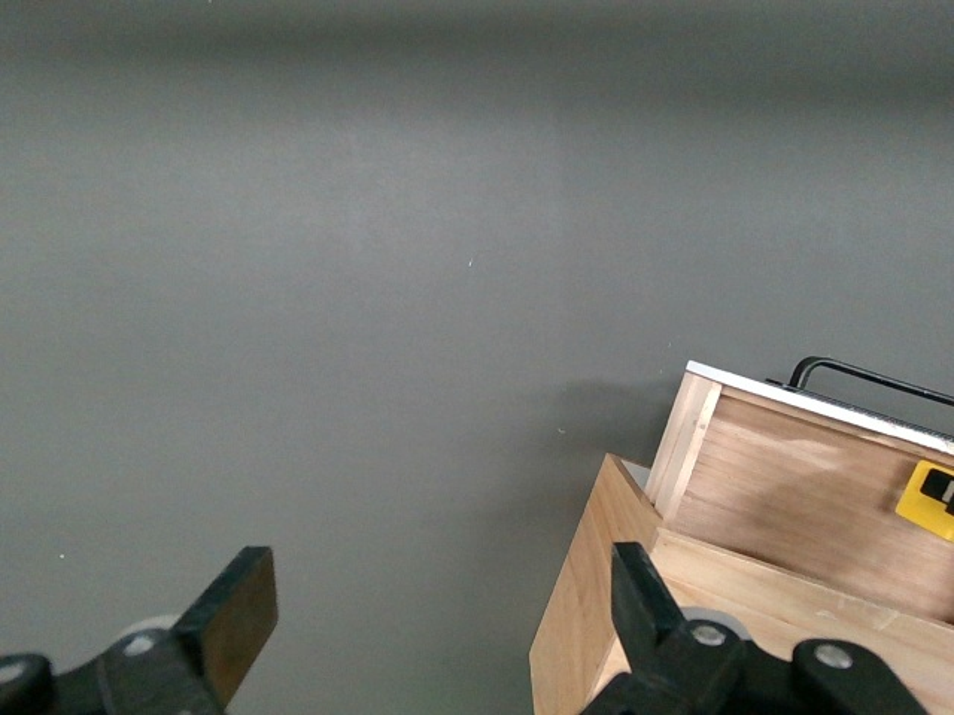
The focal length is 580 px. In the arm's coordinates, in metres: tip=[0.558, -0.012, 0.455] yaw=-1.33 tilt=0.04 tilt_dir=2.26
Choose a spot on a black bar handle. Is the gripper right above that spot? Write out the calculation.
Black bar handle: at (799, 376)
Spot straight below the gripper: (488, 376)
Gap right in the picture ≈ 0.255 m
Gap up in the picture ≈ 0.015 m
Picture right, in the arm's axes = (cos(yaw), sin(yaw)) = (cos(-1.33), sin(-1.33)) = (0.238, -0.971)
Picture up, in the arm's axes = (-sin(yaw), cos(yaw)) = (0.971, 0.238)
Move = gap right × picture right + gap up × picture up = 0.255 × (0.238, -0.971) + 0.015 × (0.971, 0.238) = (0.075, -0.244) m
Goal = tip + move = (0.558, -0.012) + (0.075, -0.244) = (0.633, -0.256) m
Length of the move = √(0.075² + (-0.244)²) = 0.255 m
Lined up (within 0.02 m)? 0.255 ≥ 0.02, so no
